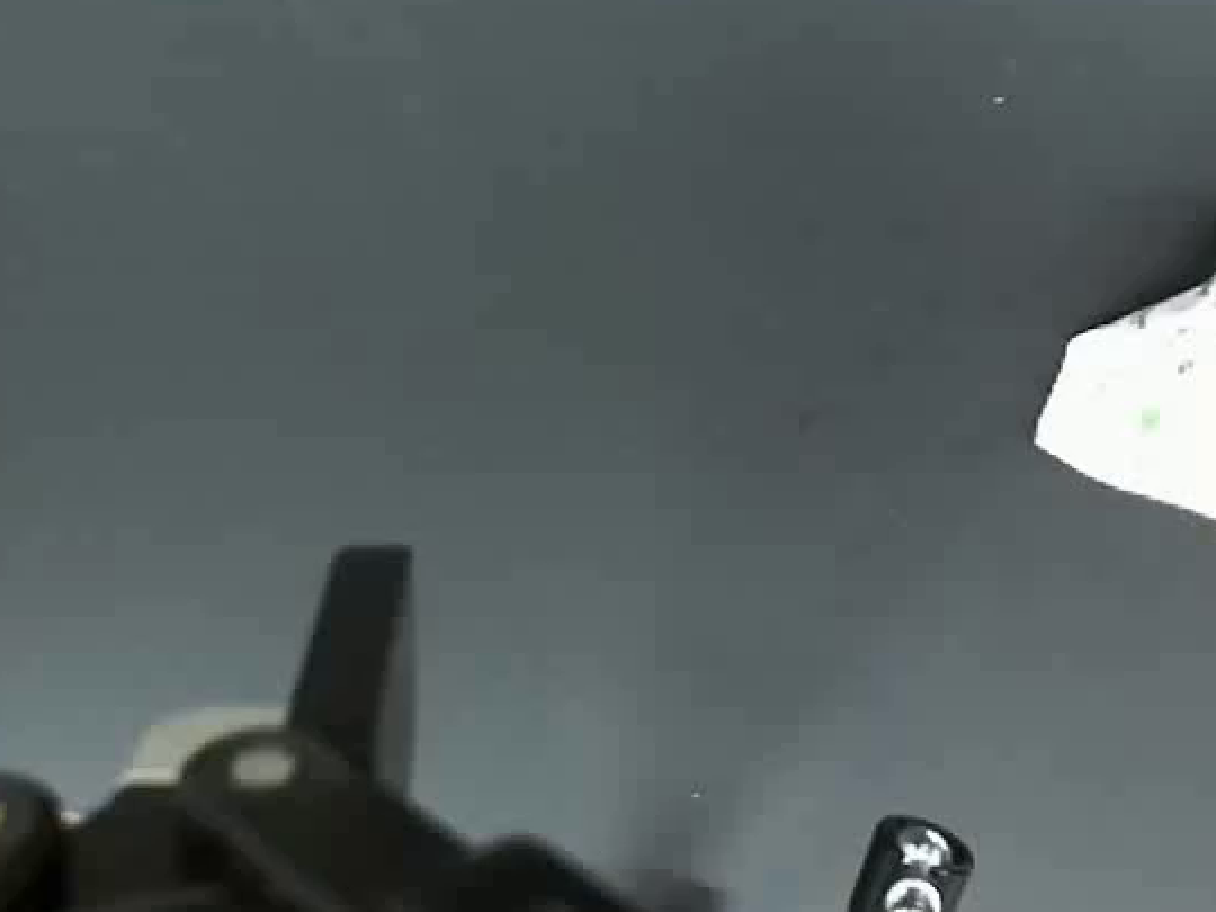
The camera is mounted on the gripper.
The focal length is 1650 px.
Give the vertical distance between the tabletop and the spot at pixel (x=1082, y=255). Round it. The spot at pixel (x=1082, y=255) is 0.00 meters above the tabletop.
